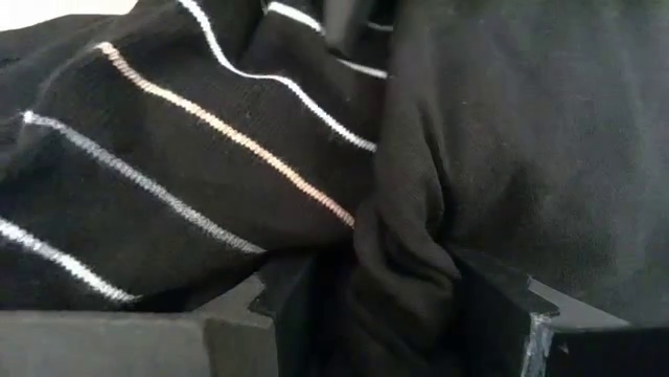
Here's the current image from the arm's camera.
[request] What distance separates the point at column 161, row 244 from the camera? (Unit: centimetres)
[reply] About 8.0 centimetres from the camera.
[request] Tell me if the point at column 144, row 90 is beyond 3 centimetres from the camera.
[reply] Yes.
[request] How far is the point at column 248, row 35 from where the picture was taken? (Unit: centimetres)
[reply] 9.3 centimetres, roughly.
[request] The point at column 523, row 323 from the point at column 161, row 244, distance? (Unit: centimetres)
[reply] Around 7.8 centimetres, point to point.
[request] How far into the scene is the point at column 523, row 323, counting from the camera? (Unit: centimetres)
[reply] About 6.0 centimetres from the camera.
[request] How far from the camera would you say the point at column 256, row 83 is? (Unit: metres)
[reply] Close to 0.086 metres.
